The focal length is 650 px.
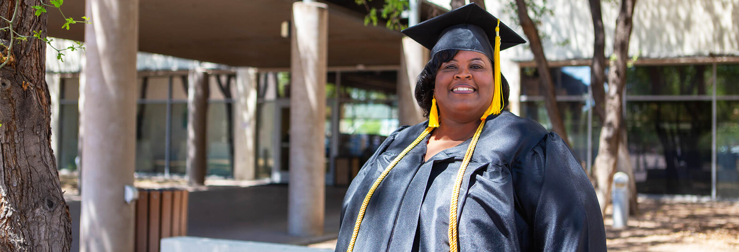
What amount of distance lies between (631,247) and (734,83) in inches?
288

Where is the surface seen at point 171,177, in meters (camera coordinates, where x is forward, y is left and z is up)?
(18.30, 5.61, -1.46)

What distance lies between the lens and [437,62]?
204 cm

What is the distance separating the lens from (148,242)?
6633 mm

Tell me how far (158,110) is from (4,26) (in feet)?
53.6

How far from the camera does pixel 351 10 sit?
9352 mm

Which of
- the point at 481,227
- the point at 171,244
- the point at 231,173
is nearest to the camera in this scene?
the point at 481,227

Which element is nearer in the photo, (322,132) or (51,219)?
(51,219)

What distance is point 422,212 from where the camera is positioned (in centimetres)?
185

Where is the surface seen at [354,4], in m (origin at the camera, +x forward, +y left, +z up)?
(9.33, 0.22, 1.76)

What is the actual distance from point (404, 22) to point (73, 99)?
1320cm

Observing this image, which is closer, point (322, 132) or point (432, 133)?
point (432, 133)

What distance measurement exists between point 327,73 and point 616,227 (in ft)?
30.2

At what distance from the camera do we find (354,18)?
9.43m

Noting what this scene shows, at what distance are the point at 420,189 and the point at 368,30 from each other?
28.1 ft

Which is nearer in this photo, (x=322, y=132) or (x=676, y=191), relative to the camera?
(x=322, y=132)

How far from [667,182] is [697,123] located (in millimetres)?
1407

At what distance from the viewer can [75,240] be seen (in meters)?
7.74

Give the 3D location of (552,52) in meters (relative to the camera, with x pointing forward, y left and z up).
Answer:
(14.11, -4.00, 1.61)

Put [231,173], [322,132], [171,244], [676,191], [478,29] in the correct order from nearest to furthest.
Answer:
1. [478,29]
2. [171,244]
3. [322,132]
4. [676,191]
5. [231,173]

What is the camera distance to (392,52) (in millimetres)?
13391

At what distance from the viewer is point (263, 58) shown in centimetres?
1450

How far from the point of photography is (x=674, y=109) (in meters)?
13.9
